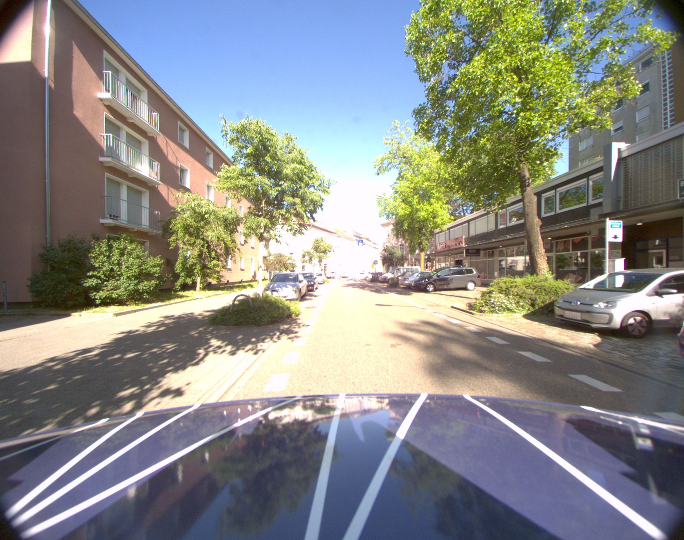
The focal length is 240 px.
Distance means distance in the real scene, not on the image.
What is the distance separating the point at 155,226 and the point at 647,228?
1005 inches

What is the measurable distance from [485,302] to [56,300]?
15220 mm

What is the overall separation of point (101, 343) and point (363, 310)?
7.78m

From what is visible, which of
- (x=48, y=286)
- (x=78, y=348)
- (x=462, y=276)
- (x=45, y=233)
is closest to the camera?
(x=78, y=348)

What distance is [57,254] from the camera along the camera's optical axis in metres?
8.08

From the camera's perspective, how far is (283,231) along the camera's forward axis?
8.23m

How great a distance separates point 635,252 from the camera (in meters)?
11.9

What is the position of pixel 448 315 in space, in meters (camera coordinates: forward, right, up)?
(9.11, 4.04, -1.71)

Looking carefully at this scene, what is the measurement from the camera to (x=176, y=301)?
11.6 m

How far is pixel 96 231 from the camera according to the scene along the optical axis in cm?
1071

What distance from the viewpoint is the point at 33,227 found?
8517 mm

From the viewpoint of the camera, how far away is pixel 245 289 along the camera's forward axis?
1930 cm

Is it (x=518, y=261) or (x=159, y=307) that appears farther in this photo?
(x=518, y=261)

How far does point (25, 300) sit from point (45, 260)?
6.82 feet

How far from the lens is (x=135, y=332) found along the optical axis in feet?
21.5

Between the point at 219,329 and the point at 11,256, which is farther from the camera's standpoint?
the point at 11,256

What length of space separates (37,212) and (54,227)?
0.67m

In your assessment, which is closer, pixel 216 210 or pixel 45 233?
pixel 216 210

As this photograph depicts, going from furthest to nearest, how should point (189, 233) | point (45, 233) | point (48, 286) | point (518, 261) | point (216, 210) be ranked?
point (518, 261), point (189, 233), point (45, 233), point (48, 286), point (216, 210)

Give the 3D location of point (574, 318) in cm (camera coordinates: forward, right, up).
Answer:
(587, 567, -119)

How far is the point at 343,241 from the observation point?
236 ft

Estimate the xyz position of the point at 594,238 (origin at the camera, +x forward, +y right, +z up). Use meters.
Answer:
(13.19, 13.83, 1.70)

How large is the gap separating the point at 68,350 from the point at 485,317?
1145 centimetres
